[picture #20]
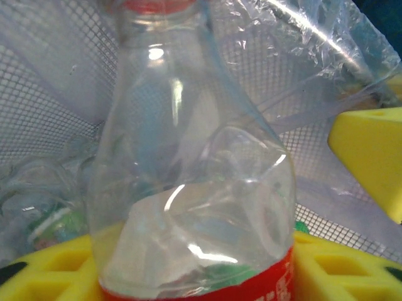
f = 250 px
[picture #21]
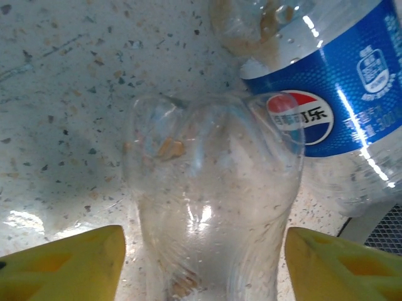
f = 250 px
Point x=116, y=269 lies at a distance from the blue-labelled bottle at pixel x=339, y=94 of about 9.9 cm.
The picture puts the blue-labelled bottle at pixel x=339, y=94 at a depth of 8.2 cm.
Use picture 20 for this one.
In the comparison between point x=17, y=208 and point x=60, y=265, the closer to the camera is point x=60, y=265.
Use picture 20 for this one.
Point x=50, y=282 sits 5.7 cm from the camera.
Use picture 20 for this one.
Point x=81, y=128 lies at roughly 18.5 cm from the camera.
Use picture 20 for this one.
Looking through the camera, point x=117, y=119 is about 17.1 cm away.
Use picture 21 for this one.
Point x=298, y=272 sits 8.0 cm from the camera.
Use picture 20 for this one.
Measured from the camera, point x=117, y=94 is 18.1 cm away.
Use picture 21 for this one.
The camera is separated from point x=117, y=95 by 10.1 cm.
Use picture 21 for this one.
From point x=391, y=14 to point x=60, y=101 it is 11.7 cm.
